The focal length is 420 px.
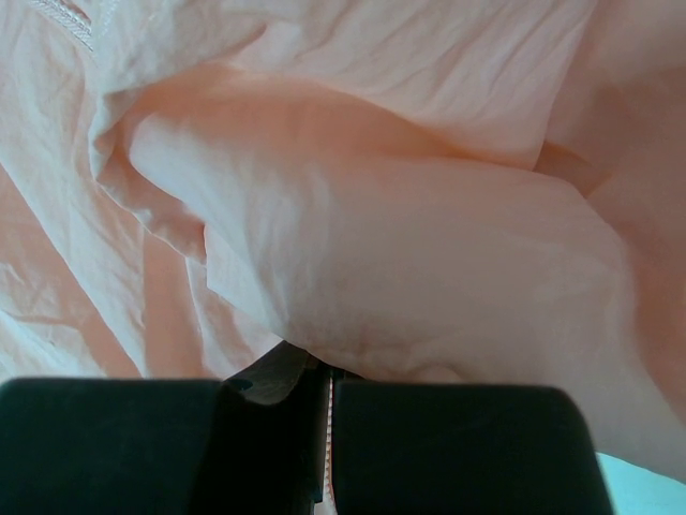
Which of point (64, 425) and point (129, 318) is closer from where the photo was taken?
point (64, 425)

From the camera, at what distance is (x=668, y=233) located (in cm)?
10.9

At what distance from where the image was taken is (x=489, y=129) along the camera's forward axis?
11.7cm

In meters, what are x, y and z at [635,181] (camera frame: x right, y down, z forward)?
(0.076, -0.019, 0.112)

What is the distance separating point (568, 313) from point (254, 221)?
0.253 ft

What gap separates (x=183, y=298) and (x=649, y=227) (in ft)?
0.59

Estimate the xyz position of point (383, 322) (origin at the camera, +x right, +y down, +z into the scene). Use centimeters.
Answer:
(0.7, 1.5, 9.6)

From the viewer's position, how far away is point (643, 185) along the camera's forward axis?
0.11 metres

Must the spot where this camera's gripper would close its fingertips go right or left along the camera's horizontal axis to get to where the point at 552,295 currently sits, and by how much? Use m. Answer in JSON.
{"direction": "right", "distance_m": 0.052}

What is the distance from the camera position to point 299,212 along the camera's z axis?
0.321 ft

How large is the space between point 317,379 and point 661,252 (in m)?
0.10

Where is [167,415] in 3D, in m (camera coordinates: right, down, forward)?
(-0.014, 0.012, 0.032)

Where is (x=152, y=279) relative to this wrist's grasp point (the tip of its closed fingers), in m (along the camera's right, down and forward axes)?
(-0.084, -0.008, 0.038)

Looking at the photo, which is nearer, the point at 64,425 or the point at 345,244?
the point at 64,425

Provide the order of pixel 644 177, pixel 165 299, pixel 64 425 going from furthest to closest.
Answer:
pixel 165 299, pixel 644 177, pixel 64 425

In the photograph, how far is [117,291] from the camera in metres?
0.19

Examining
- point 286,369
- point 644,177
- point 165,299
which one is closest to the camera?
point 286,369

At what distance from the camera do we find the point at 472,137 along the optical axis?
118mm

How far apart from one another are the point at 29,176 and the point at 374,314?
7.20 inches

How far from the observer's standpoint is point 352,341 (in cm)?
9.8

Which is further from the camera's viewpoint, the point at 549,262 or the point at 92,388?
the point at 549,262

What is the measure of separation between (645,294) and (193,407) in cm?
12.1

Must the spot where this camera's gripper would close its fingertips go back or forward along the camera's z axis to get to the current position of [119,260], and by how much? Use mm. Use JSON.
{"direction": "forward", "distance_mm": 39}

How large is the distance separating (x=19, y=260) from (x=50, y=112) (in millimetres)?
82

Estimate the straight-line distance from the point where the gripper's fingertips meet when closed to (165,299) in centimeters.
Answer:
9.0

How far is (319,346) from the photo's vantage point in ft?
0.33

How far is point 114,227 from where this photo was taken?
18.5 cm
